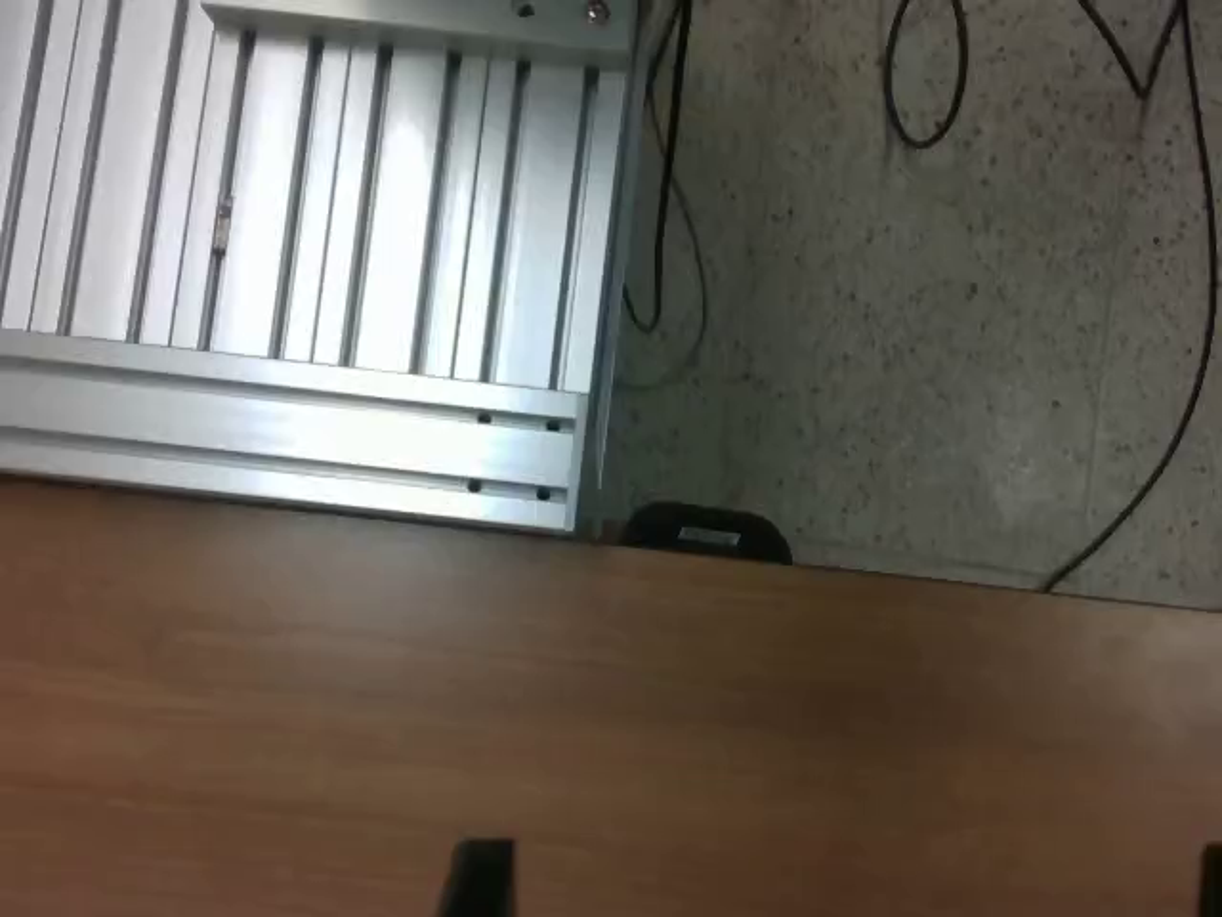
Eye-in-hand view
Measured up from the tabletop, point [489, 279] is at 0.063 meters.
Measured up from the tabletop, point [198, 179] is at 0.062 meters.
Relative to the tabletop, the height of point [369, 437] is 0.067 meters.
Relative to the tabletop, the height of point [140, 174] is 0.061 meters.
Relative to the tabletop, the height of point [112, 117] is 0.060 meters.
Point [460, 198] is 0.060 meters above the tabletop.
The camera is 0.547 meters above the tabletop.
